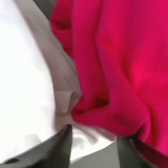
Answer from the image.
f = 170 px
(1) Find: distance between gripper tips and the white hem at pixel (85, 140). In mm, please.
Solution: 22 millimeters
